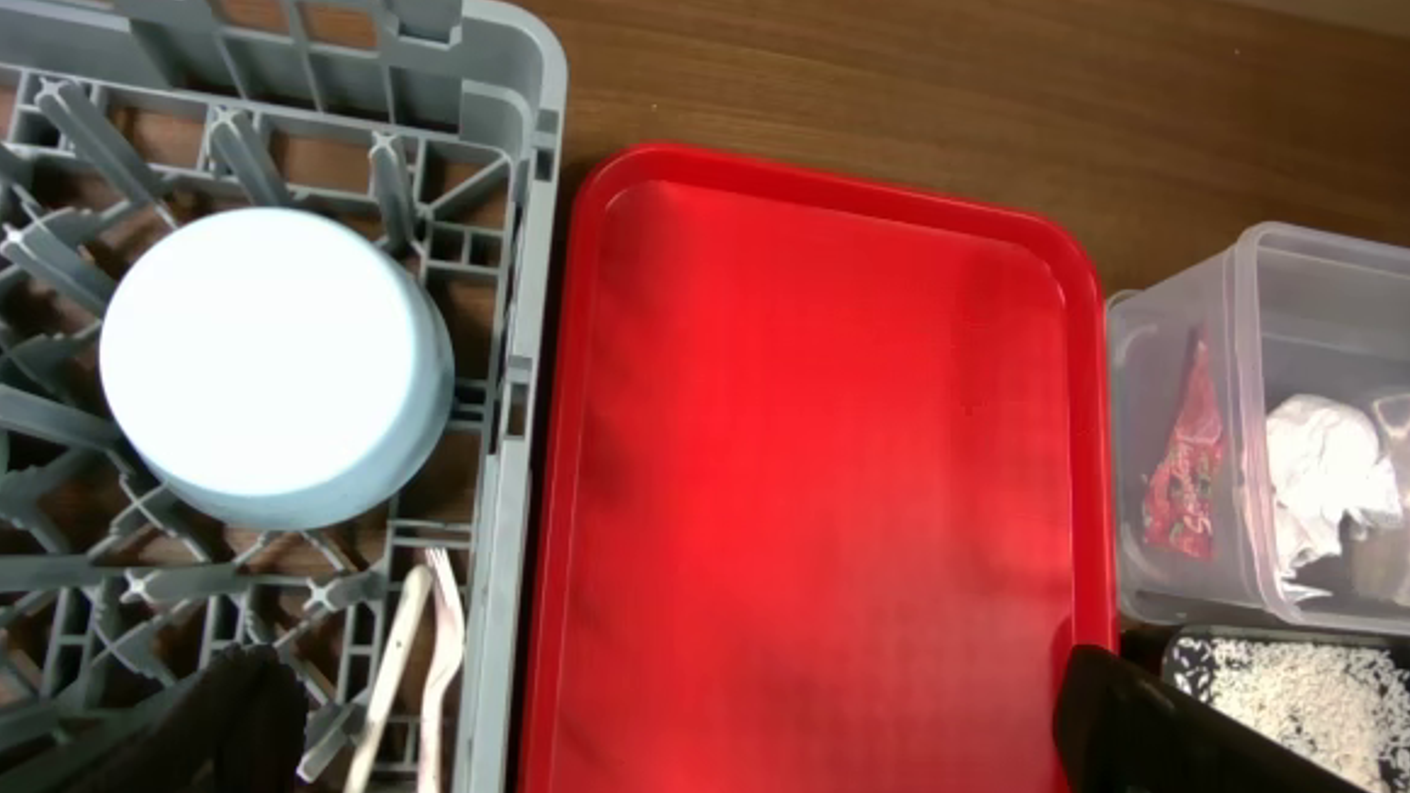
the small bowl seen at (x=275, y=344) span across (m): 0.111
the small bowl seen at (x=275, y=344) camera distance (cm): 25.4
